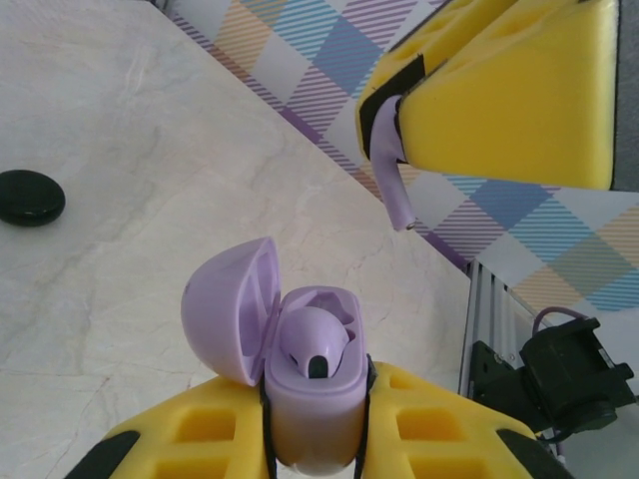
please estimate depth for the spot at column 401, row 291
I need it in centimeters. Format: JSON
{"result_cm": 51}
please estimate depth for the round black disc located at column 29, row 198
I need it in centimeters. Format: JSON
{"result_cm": 29}
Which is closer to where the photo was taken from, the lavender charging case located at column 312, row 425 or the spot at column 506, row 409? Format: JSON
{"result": "lavender charging case located at column 312, row 425"}
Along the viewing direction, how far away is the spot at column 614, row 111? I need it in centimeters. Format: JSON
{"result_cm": 7}
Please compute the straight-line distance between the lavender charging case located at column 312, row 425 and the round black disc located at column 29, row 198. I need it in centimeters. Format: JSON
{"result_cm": 31}
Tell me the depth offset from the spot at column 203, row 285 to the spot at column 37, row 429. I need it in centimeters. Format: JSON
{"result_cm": 15}
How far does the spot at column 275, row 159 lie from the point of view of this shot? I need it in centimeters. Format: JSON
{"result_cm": 55}
